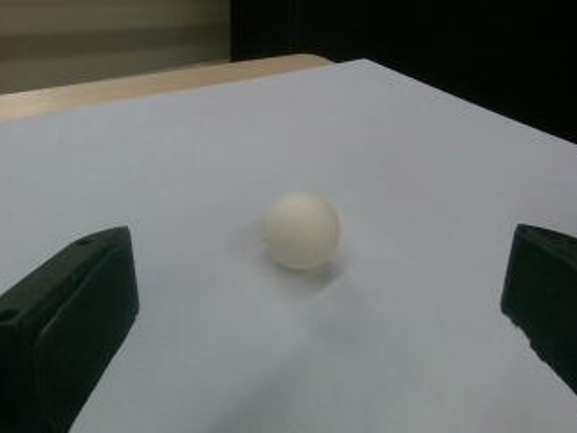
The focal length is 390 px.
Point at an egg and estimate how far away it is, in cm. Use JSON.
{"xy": [303, 233], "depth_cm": 18.7}
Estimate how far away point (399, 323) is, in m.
0.190
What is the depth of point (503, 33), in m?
0.735
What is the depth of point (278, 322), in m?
0.182
